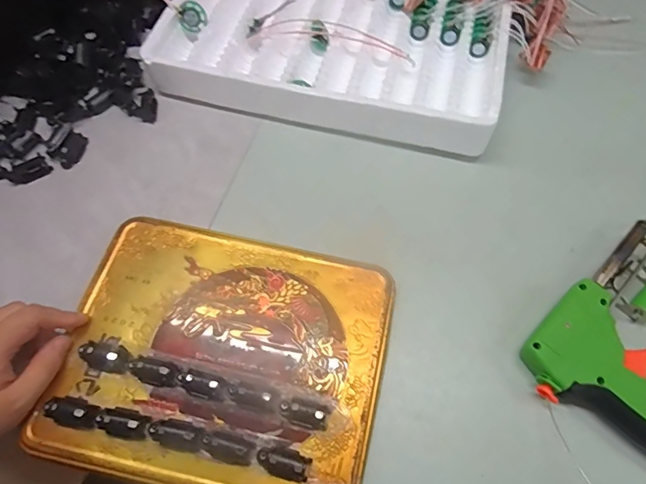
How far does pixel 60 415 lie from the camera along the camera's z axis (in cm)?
30.0

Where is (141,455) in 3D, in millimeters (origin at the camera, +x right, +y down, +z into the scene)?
(-124, 146, 298)

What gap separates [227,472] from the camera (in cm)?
29.1

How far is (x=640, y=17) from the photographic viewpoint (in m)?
0.537

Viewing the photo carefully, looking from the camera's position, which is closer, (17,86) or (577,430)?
(577,430)

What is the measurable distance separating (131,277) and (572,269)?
1.218 ft

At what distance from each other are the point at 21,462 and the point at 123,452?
66.9 centimetres

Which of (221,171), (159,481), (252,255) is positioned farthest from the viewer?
(221,171)

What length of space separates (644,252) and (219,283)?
356 mm

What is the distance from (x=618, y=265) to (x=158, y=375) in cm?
37.0

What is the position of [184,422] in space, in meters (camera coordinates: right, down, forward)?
(-0.097, 0.126, 0.304)

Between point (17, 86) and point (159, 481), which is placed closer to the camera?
point (159, 481)

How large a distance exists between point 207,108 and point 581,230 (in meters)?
0.383

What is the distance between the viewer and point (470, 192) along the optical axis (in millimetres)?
413

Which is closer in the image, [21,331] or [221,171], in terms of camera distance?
[21,331]

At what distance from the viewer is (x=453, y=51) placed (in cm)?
48.0

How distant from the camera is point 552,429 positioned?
30.9cm

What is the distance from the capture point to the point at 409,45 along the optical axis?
487 mm

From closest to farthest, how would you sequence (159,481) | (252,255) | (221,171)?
(159,481) < (252,255) < (221,171)

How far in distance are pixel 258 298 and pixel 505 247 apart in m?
0.221

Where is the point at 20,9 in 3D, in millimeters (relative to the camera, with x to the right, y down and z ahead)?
(-286, -219, 448)

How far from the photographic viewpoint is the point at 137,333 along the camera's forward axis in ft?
1.119

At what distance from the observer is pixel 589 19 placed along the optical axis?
51.9 cm
